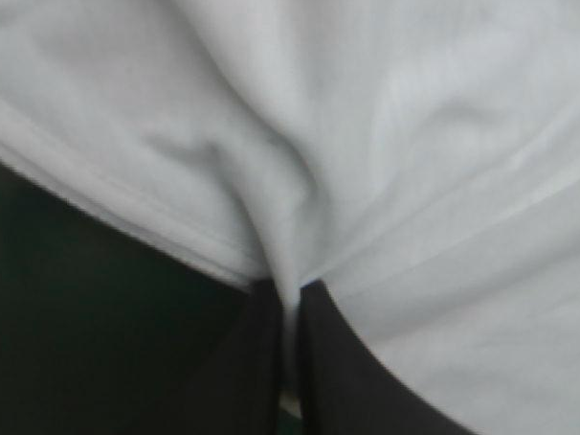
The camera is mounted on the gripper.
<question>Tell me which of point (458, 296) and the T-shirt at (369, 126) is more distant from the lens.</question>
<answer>point (458, 296)</answer>
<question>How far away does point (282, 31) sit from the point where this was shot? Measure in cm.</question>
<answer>9.7</answer>
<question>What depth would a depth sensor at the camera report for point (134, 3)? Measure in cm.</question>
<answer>9.1</answer>
